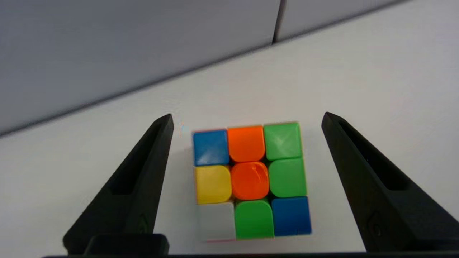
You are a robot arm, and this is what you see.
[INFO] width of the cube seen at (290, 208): 0.017 m
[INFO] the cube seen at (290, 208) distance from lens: 0.113 m
